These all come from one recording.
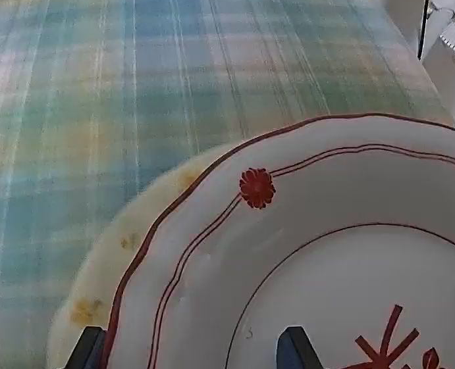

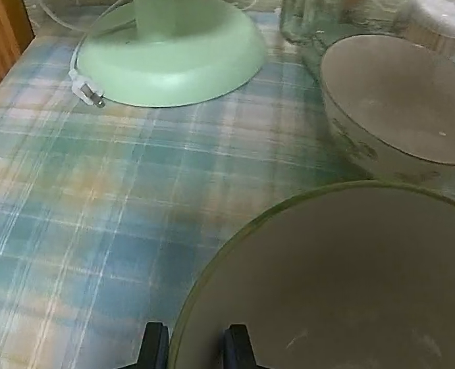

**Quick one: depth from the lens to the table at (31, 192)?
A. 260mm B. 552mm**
A

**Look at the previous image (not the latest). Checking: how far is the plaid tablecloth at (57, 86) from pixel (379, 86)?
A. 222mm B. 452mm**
A

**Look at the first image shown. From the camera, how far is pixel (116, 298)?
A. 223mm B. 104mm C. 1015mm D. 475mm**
B

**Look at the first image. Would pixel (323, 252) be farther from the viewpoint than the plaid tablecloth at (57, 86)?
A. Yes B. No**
B

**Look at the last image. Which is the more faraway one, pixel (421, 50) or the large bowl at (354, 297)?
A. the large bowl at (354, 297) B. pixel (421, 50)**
B

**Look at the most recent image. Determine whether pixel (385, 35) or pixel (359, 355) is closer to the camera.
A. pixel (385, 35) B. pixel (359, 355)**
B

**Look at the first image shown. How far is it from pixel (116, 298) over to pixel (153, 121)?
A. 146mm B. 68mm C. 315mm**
A

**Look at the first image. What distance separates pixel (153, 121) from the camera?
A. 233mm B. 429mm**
A

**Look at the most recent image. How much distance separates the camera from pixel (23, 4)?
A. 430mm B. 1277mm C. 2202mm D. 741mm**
A

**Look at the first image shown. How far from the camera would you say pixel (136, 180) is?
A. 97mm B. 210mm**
B

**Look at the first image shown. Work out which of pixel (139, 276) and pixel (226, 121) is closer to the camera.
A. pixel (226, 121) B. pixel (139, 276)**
B

